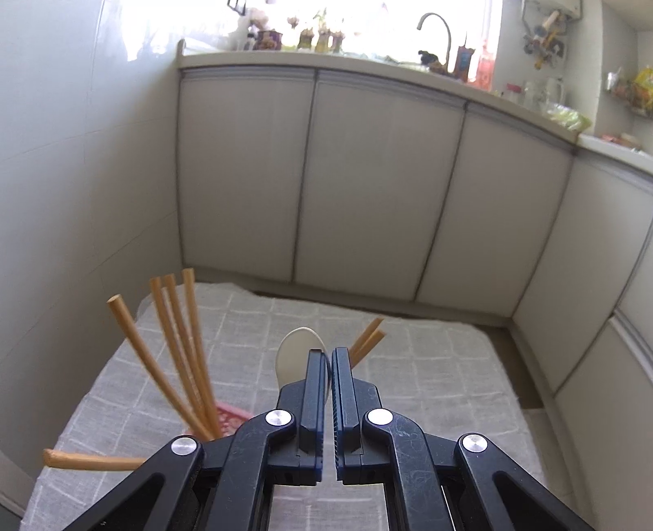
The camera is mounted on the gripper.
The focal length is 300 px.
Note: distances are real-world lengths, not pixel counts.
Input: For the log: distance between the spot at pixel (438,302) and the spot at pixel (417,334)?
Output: 21.0 inches
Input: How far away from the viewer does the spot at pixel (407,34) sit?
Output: 32.4 inches
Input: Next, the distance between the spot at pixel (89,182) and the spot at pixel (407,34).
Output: 43.3 inches
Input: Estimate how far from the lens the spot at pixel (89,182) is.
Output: 17.8 inches
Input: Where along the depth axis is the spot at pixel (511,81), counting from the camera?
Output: 37.5 inches
